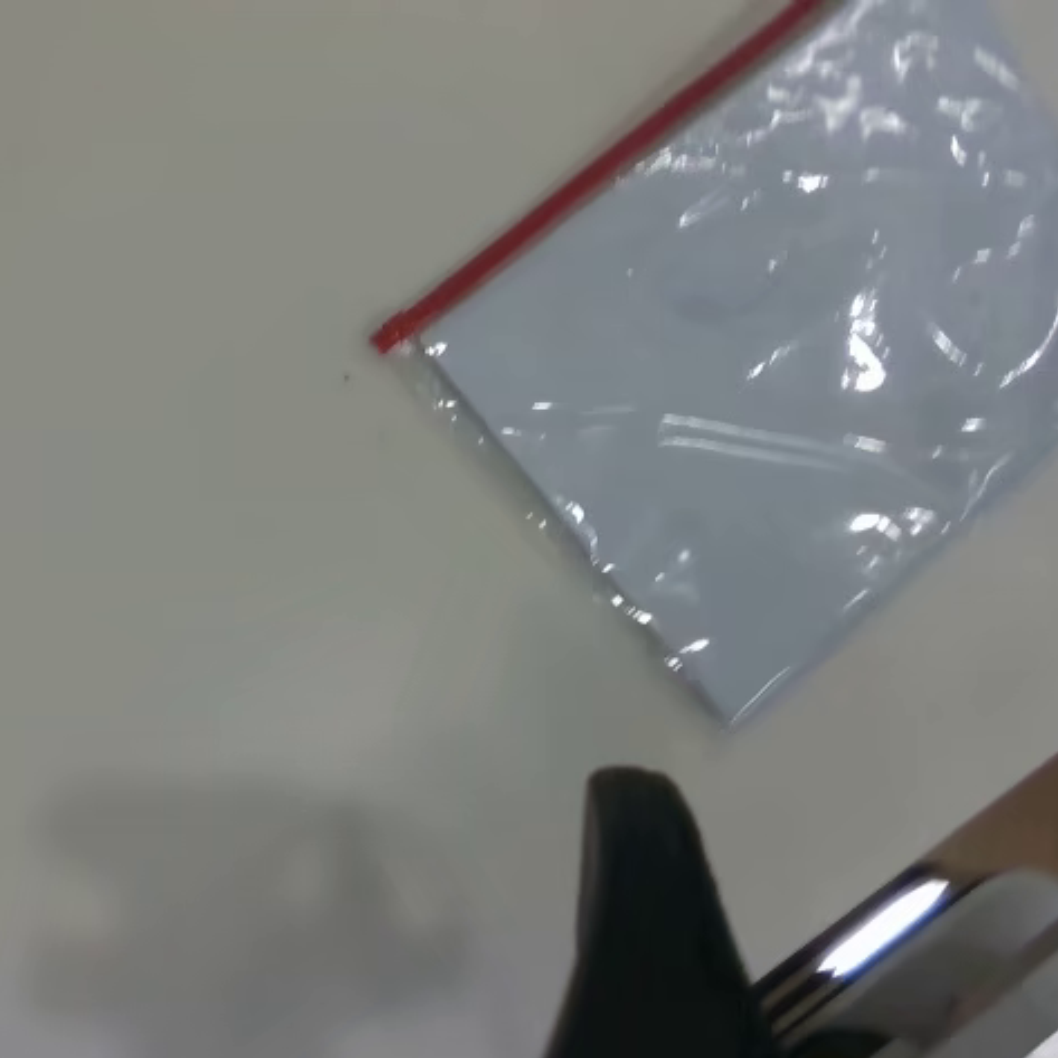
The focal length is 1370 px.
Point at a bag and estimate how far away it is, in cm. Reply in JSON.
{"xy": [781, 379], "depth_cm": 61.8}
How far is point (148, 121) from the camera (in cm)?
61.6
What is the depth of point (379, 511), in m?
0.596
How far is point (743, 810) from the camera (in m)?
0.589
